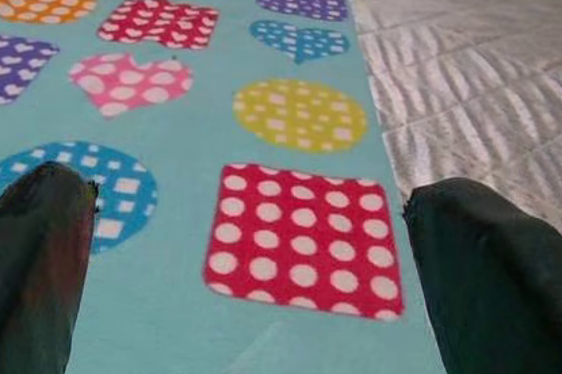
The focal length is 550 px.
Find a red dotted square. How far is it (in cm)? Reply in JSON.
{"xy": [298, 239], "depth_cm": 40.7}
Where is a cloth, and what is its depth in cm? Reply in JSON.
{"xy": [175, 58], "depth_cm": 61.5}
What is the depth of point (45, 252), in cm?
7.3
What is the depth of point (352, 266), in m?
0.391
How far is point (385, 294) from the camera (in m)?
0.373
